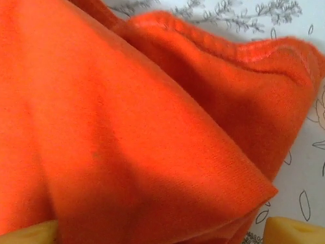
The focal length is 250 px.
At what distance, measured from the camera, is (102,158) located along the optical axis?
8.2 cm

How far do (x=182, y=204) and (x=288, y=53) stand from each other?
0.083m

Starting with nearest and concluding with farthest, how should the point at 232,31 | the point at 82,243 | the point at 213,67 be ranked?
the point at 82,243 → the point at 213,67 → the point at 232,31

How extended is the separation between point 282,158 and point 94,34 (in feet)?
0.296

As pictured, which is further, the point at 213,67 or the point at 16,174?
the point at 213,67

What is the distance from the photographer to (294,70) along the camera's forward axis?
0.110 m

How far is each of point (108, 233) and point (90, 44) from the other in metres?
0.062

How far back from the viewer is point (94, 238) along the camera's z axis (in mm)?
77

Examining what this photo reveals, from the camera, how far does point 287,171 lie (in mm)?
117

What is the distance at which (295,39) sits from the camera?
11.8 centimetres

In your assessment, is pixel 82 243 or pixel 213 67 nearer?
pixel 82 243

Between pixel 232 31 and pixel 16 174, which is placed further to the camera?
pixel 232 31

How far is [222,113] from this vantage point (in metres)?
0.114

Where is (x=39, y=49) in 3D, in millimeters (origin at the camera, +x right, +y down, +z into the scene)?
(-43, -25, 89)

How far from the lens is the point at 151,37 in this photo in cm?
12.1

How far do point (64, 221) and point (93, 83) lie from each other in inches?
1.78

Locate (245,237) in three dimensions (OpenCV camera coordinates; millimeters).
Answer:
(38, 52, 111)

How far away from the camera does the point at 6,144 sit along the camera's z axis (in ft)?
0.313

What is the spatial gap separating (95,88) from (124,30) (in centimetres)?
5.2

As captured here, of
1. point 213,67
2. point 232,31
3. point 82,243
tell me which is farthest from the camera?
point 232,31

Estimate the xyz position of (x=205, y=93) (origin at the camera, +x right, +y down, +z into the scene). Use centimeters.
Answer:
(1.9, -1.3, 11.5)

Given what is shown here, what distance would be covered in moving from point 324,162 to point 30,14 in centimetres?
13.7

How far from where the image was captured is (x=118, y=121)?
8.3cm
